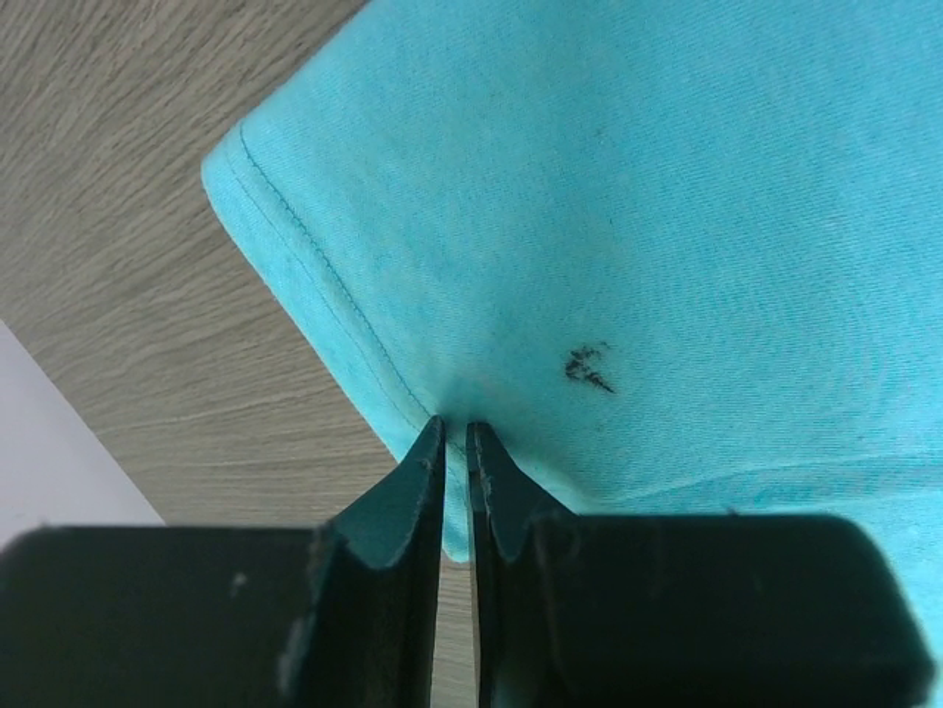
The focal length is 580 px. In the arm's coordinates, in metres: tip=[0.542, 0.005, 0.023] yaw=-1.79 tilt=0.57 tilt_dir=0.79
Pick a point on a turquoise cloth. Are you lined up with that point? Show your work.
Turquoise cloth: pixel (634, 235)
Where the gripper would land: (465, 422)
Gap right in the image ~ 0.036 m
Gap up in the image ~ 0.058 m
Image right, in the arm's axes = (cos(yaw), sin(yaw)) = (cos(-1.79), sin(-1.79)) = (-0.217, -0.976)
Image up, in the arm's axes = (-sin(yaw), cos(yaw)) = (0.976, -0.217)
Move = gap right * image right + gap up * image up = 0.036 * (-0.217, -0.976) + 0.058 * (0.976, -0.217) = (0.049, -0.048) m
Goal = tip + move = (0.542, 0.005) + (0.049, -0.048) = (0.591, -0.043) m
Length of the move = sqrt(0.049**2 + (-0.048)**2) = 0.069 m
Lined up (within 0.02 m)? 0.069 >= 0.02, so no
